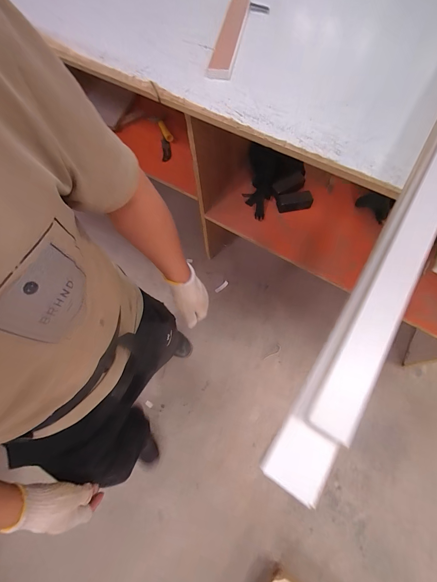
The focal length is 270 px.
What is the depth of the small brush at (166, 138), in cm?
111.2
